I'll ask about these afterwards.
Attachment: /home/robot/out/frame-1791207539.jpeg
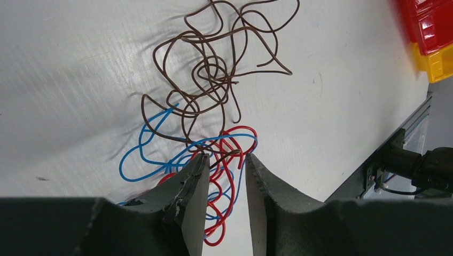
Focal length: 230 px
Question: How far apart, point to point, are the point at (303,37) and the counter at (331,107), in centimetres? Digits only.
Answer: 12.7

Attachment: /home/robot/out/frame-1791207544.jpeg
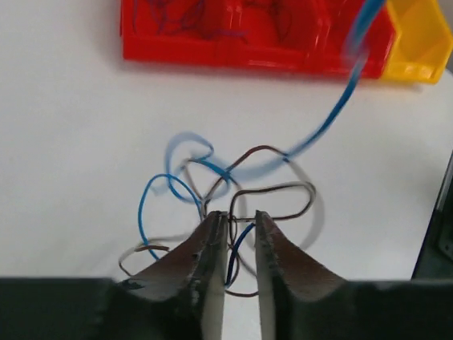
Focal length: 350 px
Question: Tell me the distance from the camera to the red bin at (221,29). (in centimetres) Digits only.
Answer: 39.8

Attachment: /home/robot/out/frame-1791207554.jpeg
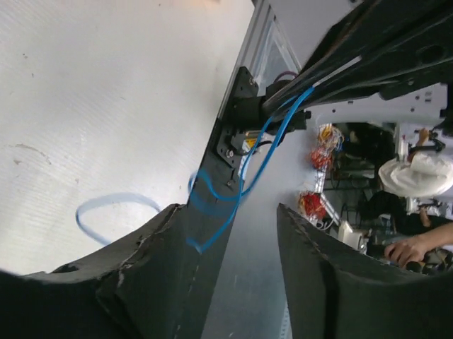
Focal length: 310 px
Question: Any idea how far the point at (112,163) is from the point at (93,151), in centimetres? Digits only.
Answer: 2.8

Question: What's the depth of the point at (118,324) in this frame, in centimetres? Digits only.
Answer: 6.2

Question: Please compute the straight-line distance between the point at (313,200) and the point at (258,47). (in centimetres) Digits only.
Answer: 41.5

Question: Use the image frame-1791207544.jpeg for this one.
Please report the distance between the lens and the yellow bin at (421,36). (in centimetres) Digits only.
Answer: 55.5

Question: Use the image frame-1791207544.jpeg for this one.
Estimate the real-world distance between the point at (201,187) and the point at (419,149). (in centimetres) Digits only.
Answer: 34.5

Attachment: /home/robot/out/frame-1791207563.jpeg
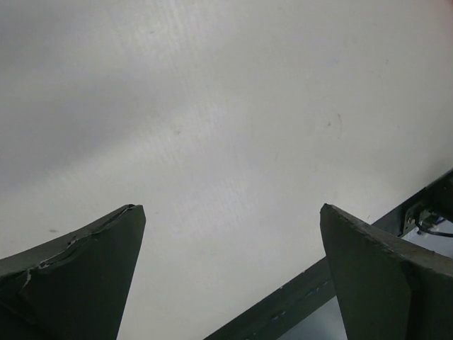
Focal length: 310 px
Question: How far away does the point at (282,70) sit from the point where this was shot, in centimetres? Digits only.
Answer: 29.1

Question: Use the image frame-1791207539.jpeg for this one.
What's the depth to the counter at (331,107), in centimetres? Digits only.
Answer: 35.4

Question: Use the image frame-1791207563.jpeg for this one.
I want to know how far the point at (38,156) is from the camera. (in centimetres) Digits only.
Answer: 22.9

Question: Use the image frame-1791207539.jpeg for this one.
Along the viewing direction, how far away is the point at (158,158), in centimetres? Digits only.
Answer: 20.6

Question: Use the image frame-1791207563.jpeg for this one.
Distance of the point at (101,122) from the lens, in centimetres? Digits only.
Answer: 23.9

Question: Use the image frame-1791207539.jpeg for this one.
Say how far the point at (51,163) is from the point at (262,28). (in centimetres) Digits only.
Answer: 21.9

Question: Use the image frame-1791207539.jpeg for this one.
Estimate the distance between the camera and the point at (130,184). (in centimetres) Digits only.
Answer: 19.6

